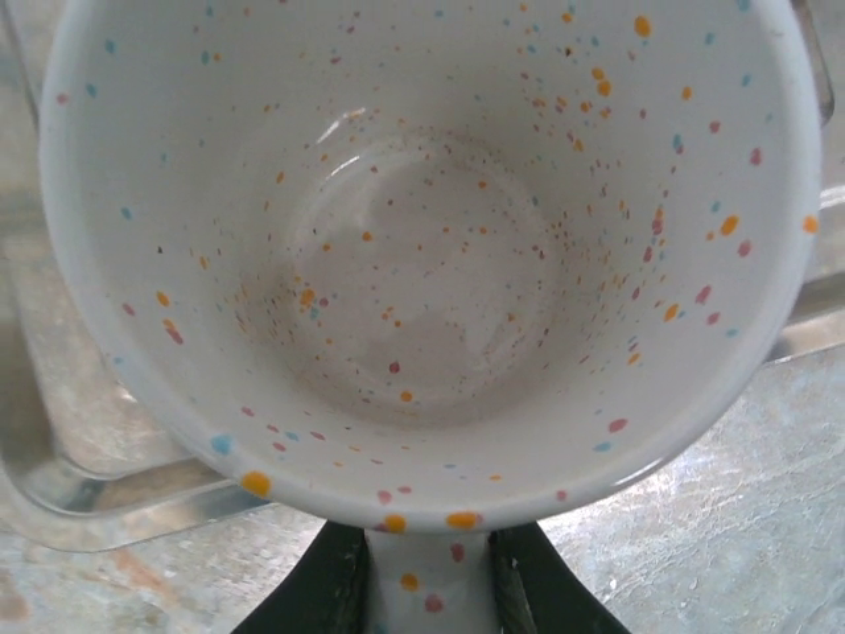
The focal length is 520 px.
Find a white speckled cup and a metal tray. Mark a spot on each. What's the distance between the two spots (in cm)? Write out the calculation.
White speckled cup: at (436, 267), depth ≈ 14.9 cm
Metal tray: at (95, 478), depth ≈ 16.3 cm
Offset across the image ≈ 12.6 cm
Depth offset = 16.3 - 14.9 = 1.4 cm
Distance = √(offset across the image² + depth offset²) = √(12.6² + 1.4²) = 12.7 cm
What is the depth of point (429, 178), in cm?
15.0
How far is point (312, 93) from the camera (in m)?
0.12
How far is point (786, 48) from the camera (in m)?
0.07
